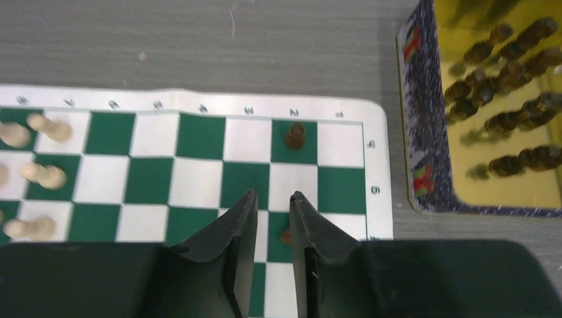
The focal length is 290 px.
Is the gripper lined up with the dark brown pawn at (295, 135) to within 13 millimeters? nope
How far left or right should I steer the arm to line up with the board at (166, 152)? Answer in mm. 84 left
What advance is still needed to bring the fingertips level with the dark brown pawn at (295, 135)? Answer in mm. 67
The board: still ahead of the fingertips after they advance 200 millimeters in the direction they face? nope
